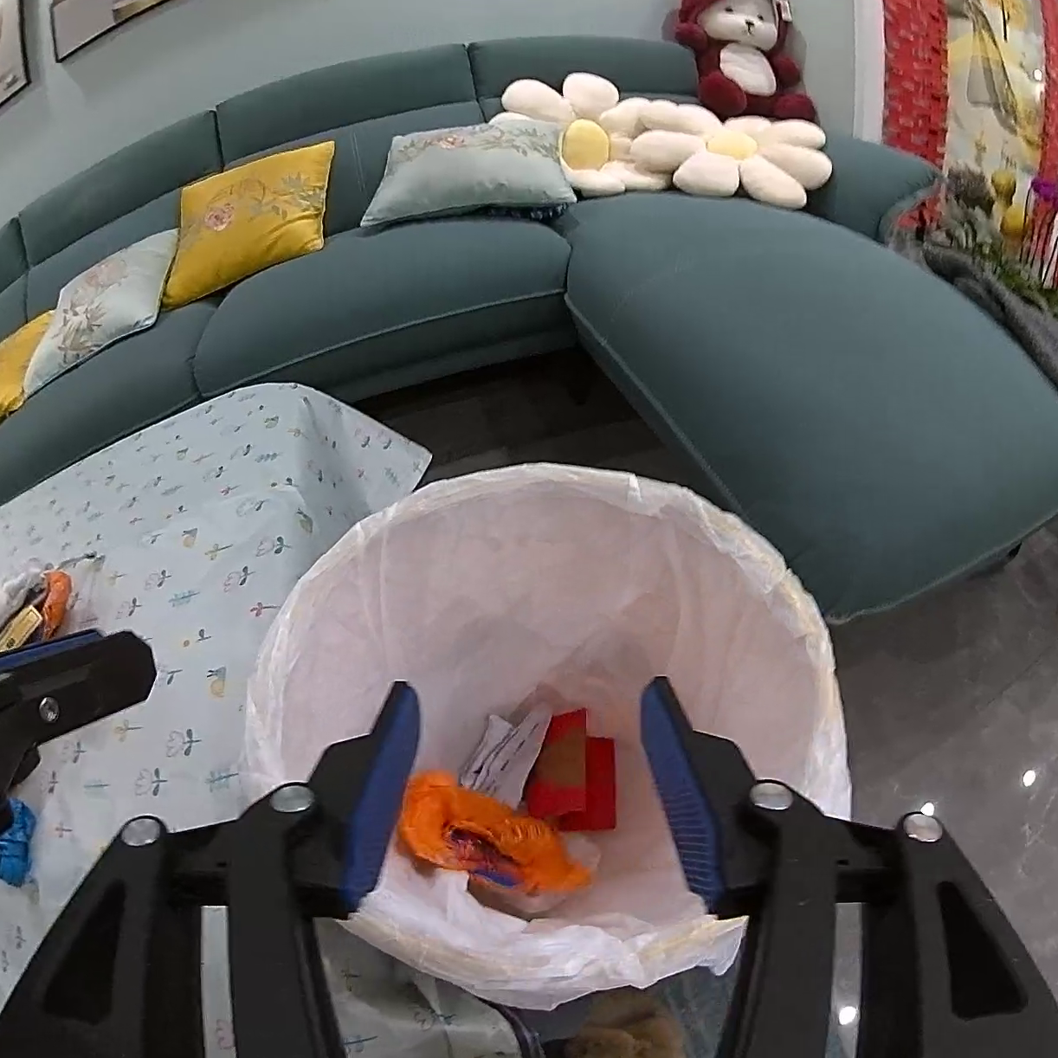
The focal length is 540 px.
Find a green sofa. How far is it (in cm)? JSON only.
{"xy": [786, 345], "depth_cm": 49.6}
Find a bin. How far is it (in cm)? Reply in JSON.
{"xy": [822, 637], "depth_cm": 20.5}
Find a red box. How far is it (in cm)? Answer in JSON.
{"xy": [575, 773], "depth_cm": 38.6}
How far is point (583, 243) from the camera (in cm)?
81.8
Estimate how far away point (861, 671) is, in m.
0.669
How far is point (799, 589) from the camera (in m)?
0.224
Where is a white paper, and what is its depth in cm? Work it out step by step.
Position in the image: (505, 750)
Edge pixels: (482, 735), (536, 758)
Apparent size = √((536 - 482)² + (758 - 735)²) = 59 px
Physical size ≈ 4.6 cm
Distance = focal length × physical size / apparent size = 540 × 4.6 / 59 = 42.1 cm
